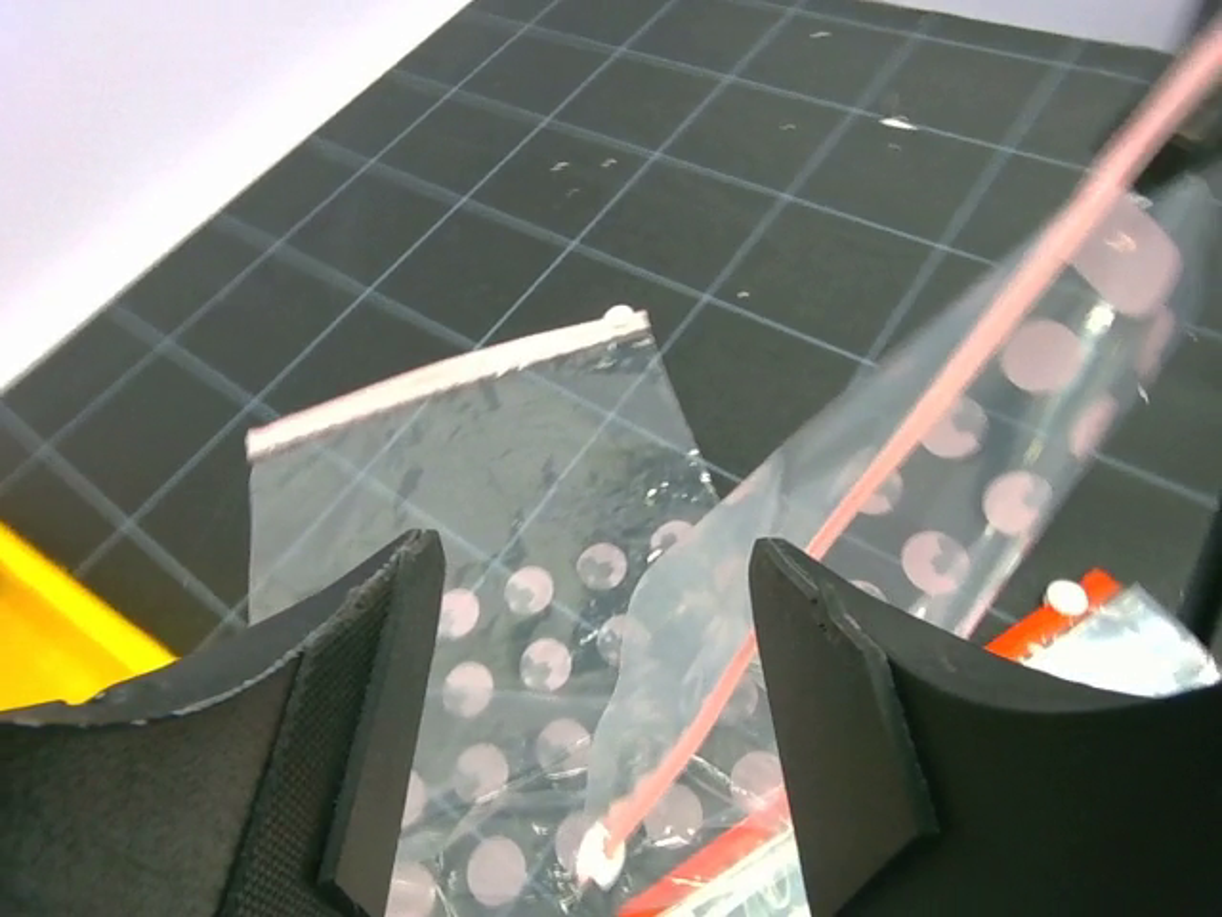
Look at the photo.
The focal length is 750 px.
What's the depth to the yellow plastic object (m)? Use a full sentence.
The range from the camera to the yellow plastic object is 0.408 metres.
